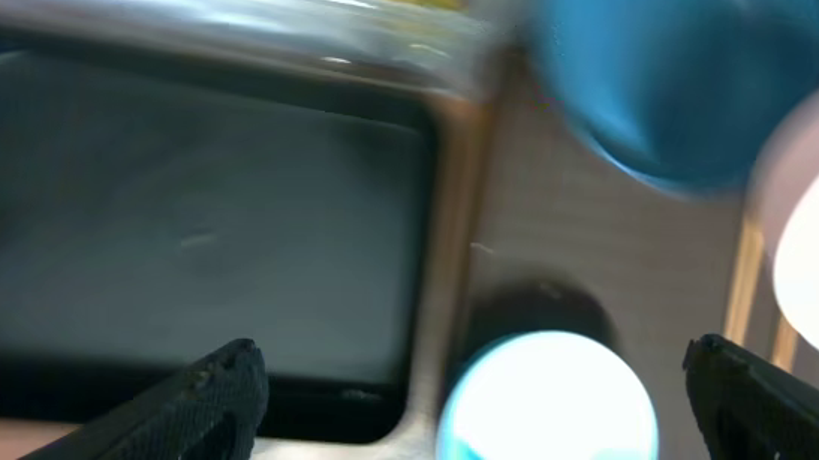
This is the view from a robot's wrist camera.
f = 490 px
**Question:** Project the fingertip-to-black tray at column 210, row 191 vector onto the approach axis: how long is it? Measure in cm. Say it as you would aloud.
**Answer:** eighteen centimetres

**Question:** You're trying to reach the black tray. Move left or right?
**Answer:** left

